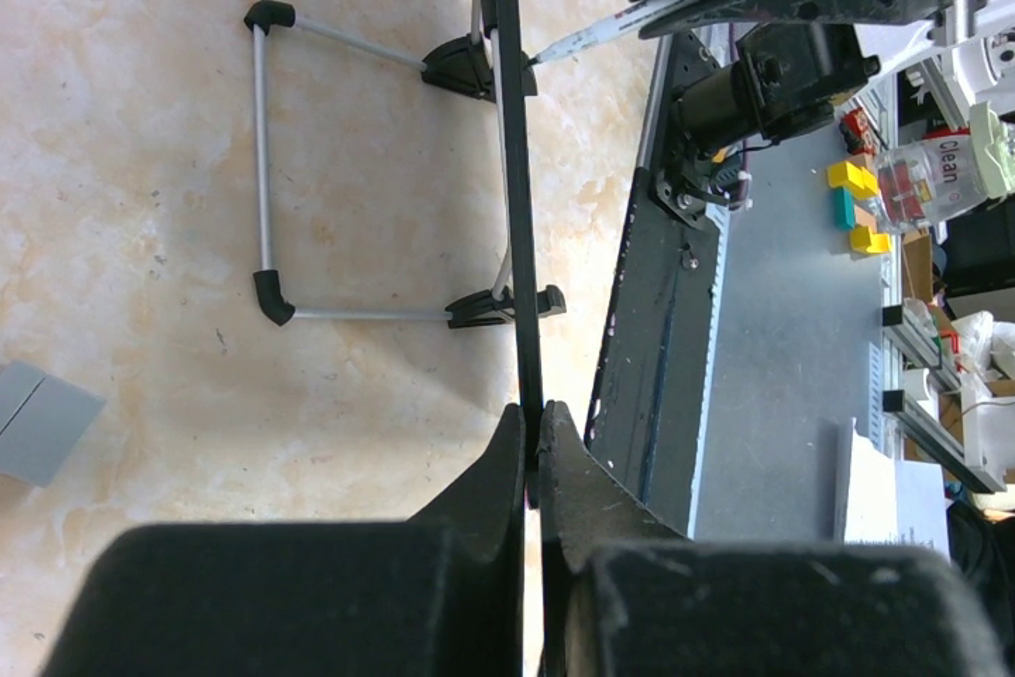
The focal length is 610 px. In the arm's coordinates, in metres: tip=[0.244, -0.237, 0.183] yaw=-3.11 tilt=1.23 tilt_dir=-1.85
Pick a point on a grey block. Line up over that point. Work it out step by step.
Grey block: at (27, 454)
Where the gripper would land: (295, 450)
Offset right in the image ≈ -0.096 m
Offset up in the image ≈ -0.007 m
Image right, in the arm's axes = (cos(yaw), sin(yaw)) = (cos(-3.11), sin(-3.11)) = (-1.000, -0.032)
Image up, in the arm's axes = (-sin(yaw), cos(yaw)) = (0.032, -1.000)
Move = offset right * image right + offset up * image up = -0.096 * (-1.000, -0.032) + (-0.007) * (0.032, -1.000) = (0.096, 0.010) m
New position = tip + move = (0.244, -0.237) + (0.096, 0.010) = (0.340, -0.227) m
Length of the move = sqrt(0.096^2 + 0.010^2) = 0.097 m
Lined up already (within 0.02 m)? 0.097 >= 0.02, so no
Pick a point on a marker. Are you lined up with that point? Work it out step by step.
Marker: at (608, 28)
Where the gripper would land: (295, 450)
Offset right in the image ≈ 0.080 m
Offset up in the image ≈ 0.189 m
Image right, in the arm's axes = (cos(yaw), sin(yaw)) = (cos(-3.11), sin(-3.11)) = (-1.000, -0.032)
Image up, in the arm's axes = (-sin(yaw), cos(yaw)) = (0.032, -1.000)
Move = offset right * image right + offset up * image up = 0.080 * (-1.000, -0.032) + 0.189 * (0.032, -1.000) = (-0.074, -0.192) m
New position = tip + move = (0.244, -0.237) + (-0.074, -0.192) = (0.170, -0.429) m
Length of the move = sqrt((-0.074)^2 + (-0.192)^2) = 0.206 m
Lined up (within 0.02 m)? 0.206 >= 0.02, so no
